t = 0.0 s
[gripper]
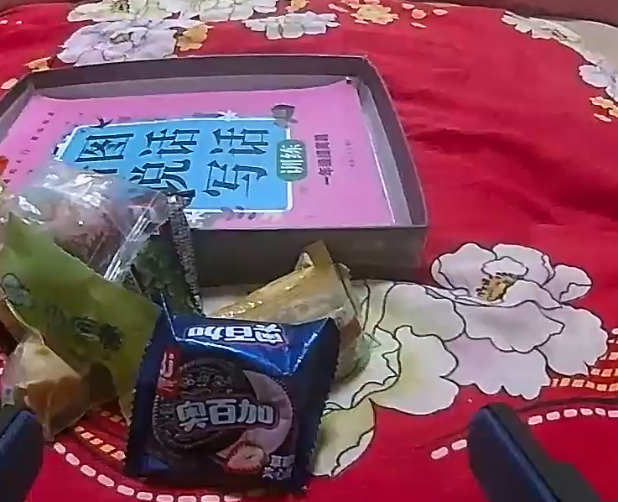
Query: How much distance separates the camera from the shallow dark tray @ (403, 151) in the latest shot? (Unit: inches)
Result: 12.0 inches
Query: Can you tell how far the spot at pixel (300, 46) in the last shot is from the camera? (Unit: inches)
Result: 18.4 inches
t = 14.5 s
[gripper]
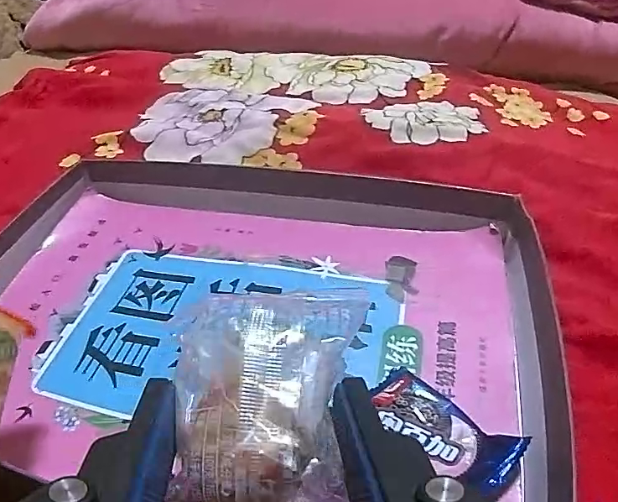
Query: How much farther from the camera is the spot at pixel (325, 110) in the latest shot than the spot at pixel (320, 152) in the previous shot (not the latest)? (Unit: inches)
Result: 3.0 inches
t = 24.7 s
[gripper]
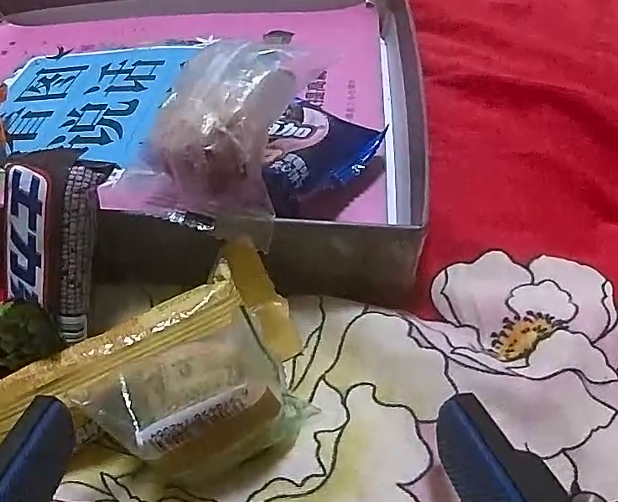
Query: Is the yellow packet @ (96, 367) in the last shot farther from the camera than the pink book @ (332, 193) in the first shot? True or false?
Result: false
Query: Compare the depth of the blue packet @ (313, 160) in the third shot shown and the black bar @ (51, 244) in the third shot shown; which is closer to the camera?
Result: the black bar
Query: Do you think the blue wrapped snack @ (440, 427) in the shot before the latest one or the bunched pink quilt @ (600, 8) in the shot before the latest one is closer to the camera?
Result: the blue wrapped snack
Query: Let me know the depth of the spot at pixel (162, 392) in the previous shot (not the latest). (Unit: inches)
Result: 4.3 inches
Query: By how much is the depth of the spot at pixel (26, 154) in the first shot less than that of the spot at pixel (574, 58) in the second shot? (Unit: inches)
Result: 9.0 inches
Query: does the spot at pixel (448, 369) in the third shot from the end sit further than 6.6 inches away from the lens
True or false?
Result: true
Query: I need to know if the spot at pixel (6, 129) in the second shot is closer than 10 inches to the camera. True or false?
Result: false
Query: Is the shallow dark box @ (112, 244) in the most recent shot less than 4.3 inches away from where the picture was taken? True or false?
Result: false
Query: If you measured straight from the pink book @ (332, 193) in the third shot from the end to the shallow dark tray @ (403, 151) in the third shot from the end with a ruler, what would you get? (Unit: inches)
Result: 2.0 inches
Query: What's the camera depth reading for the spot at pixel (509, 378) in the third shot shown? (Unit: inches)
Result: 5.4 inches
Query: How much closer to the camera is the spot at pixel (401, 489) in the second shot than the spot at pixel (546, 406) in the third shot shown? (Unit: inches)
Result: 2.0 inches
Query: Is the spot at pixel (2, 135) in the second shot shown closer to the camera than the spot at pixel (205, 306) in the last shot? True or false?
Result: false
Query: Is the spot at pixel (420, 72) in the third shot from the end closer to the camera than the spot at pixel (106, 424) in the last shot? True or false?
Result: false
